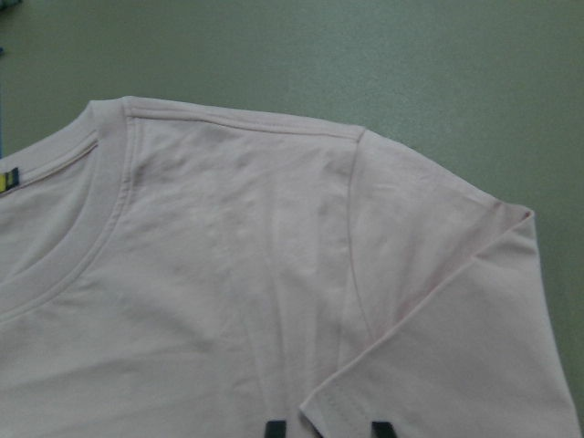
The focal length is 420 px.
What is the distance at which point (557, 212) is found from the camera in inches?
7.72

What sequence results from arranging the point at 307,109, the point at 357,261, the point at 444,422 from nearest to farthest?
the point at 444,422 < the point at 357,261 < the point at 307,109

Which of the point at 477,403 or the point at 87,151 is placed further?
the point at 87,151

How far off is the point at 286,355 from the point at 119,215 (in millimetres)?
113

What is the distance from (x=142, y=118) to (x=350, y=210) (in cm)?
12.8

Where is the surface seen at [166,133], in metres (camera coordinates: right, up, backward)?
(-0.070, 0.046, -0.233)

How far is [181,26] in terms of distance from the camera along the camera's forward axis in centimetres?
25.5

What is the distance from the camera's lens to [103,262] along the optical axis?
0.215 m

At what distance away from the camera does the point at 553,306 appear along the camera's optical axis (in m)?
0.184

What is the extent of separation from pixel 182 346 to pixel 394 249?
0.109 m

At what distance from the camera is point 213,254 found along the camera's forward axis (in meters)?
0.209

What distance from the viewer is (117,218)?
0.222 meters

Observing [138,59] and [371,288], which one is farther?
[138,59]

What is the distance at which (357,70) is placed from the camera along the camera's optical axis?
23.2 cm

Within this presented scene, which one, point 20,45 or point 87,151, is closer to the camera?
point 87,151

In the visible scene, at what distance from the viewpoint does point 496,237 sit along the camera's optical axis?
0.640 feet

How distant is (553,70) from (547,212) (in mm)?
78

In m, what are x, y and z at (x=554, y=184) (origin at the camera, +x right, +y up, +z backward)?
(0.124, 0.016, -0.200)

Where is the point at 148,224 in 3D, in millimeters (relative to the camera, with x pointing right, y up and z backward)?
(-75, -3, -218)

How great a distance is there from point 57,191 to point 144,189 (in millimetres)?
51

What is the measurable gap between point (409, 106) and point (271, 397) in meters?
0.159

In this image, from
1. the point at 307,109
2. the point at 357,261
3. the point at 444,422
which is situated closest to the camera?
the point at 444,422

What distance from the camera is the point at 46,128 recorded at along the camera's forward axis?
24.6cm
